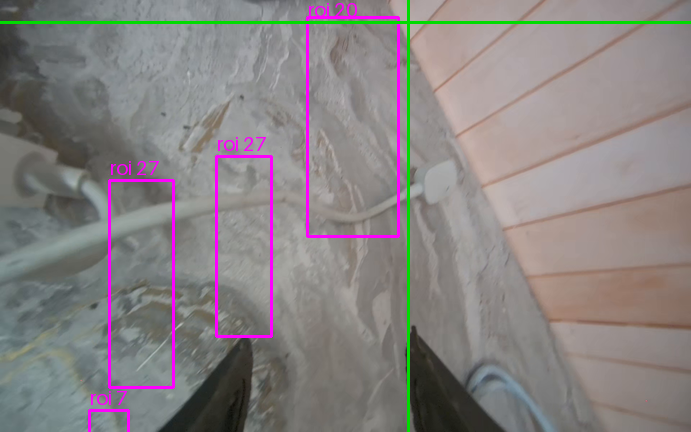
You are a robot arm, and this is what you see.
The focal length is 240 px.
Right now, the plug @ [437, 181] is 20.5 cm from the gripper tips.
